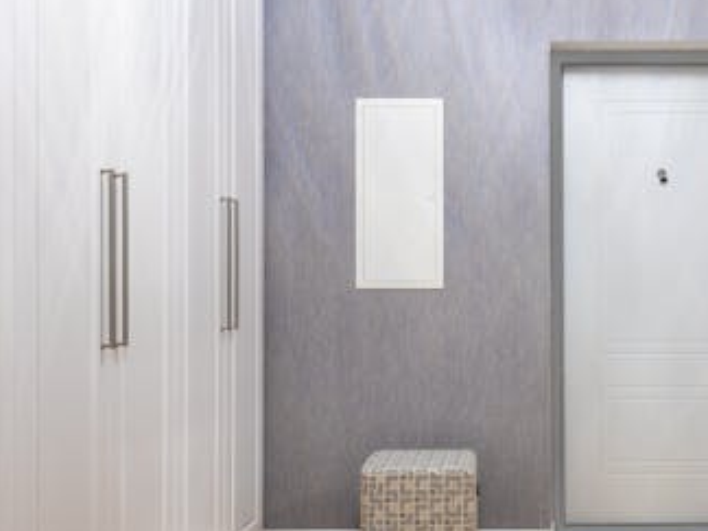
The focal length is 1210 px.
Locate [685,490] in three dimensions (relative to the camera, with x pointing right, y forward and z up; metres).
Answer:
(1.35, 4.82, -0.92)

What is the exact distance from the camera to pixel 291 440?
475cm

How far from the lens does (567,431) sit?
4.87m

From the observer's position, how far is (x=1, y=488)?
8.40 ft

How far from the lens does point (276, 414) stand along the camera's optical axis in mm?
4760

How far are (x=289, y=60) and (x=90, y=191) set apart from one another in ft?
6.07

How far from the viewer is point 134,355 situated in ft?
11.0

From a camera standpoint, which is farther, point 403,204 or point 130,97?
point 403,204

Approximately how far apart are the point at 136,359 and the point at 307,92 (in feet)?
5.63

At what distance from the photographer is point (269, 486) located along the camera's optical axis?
4759 mm

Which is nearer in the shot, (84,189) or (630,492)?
(84,189)

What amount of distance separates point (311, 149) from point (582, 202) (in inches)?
43.8

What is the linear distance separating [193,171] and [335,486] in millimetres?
1485

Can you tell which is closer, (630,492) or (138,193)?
(138,193)

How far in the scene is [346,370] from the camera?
4737 millimetres

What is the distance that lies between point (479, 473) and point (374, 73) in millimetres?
1611

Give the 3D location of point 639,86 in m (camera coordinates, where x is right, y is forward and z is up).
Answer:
(1.16, 4.83, 0.73)

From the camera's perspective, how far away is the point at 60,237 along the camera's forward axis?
288 cm

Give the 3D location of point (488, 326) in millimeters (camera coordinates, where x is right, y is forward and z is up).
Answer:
(525, 4676, -239)

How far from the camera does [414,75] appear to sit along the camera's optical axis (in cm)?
472

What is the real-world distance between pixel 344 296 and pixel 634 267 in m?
1.19
